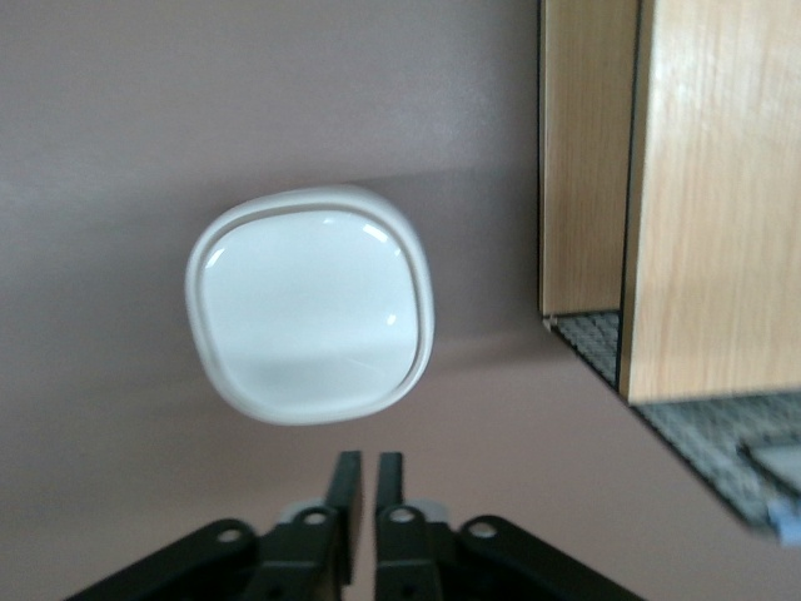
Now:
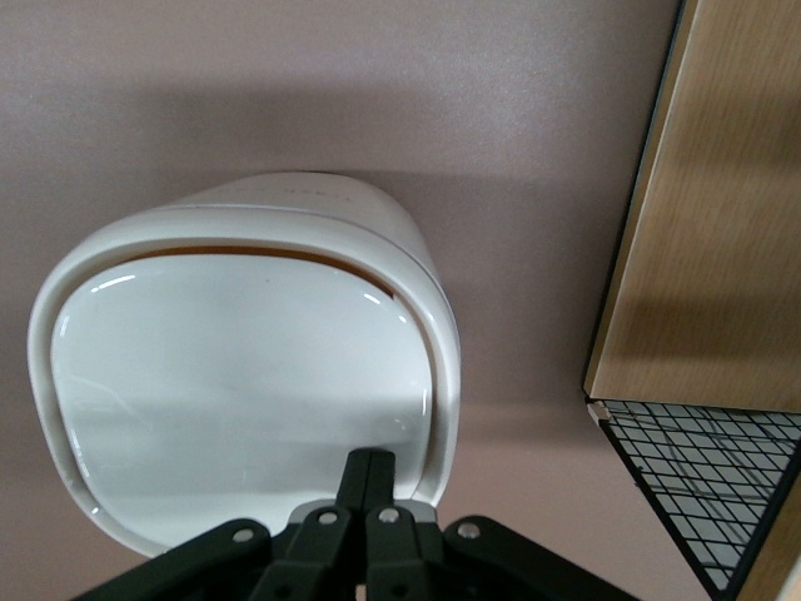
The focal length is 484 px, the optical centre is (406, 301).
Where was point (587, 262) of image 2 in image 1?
[520, 217]
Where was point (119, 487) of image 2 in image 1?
[241, 367]
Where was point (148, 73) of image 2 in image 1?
[208, 140]
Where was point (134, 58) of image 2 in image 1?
[198, 132]
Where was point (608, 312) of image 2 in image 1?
[541, 249]
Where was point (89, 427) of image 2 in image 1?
[223, 328]
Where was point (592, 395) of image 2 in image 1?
[544, 311]
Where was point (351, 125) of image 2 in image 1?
[342, 152]
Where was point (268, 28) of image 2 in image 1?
[281, 99]
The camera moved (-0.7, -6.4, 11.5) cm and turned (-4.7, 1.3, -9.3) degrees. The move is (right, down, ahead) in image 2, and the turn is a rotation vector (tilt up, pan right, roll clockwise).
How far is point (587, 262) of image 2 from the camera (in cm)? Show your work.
Match in image 1: (520, 217)
Lens distortion: small
Corrected for the turn = (520, 217) rotated by (4.7, -1.3, 9.3) degrees = (526, 195)
Disparity in y = 195 - 262 = -67 px
Pixels from centre = 195 - 301 = -106 px
Depth = (focal length · move down - pixels from centre · move ahead) / disparity = (484 · (-6.4) - (-106) · 11.5) / (-67) = (-3097.6 - (-1219)) / (-67) = -1878.6 / (-67) = 28.0 cm
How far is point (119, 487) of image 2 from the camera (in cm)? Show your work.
Match in image 1: (241, 367)
Lens distortion: small
Corrected for the turn = (241, 367) rotated by (4.7, -1.3, 9.3) degrees = (224, 299)
Disparity in y = 299 - 487 = -188 px
Pixels from centre = 299 - 301 = -2 px
Depth = (focal length · move down - pixels from centre · move ahead) / disparity = (484 · (-6.4) - (-2) · 11.5) / (-188) = (-3097.6 - (-23)) / (-188) = -3074.6 / (-188) = 16.4 cm
